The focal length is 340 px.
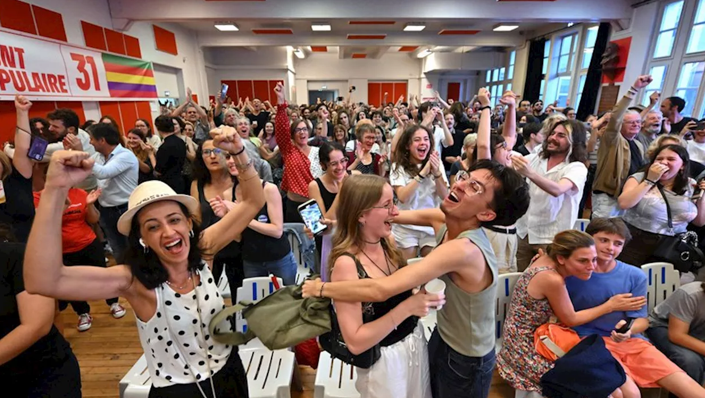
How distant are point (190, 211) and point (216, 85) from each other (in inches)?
596

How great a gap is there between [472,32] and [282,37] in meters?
6.15

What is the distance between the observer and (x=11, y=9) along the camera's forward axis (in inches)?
184

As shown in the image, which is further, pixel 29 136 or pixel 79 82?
pixel 79 82

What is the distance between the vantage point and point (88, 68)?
244 inches

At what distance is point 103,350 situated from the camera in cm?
276

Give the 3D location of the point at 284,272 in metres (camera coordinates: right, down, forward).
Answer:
(-0.50, 0.54, 2.48)

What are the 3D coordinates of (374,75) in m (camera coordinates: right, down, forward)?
(1.16, -6.65, 18.08)

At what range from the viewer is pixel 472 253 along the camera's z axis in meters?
1.19

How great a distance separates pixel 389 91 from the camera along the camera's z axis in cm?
1881

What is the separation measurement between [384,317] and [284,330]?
0.38 m

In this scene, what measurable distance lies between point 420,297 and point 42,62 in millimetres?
6787

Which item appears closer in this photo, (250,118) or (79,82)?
(79,82)

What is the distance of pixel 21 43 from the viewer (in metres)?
4.79

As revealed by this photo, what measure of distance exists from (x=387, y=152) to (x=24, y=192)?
3945 mm

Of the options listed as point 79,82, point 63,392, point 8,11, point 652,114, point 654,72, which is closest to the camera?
point 63,392

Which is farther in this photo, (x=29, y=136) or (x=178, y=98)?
(x=178, y=98)

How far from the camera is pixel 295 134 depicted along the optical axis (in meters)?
3.69

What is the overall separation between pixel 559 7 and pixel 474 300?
903 centimetres

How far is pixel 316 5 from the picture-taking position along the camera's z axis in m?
7.54

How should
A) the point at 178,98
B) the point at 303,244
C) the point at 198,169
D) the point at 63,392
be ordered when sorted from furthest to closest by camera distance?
1. the point at 178,98
2. the point at 303,244
3. the point at 198,169
4. the point at 63,392

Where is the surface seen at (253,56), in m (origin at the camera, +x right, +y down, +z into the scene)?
(-4.24, -6.12, 14.48)

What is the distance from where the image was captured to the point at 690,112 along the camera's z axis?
6.69 meters
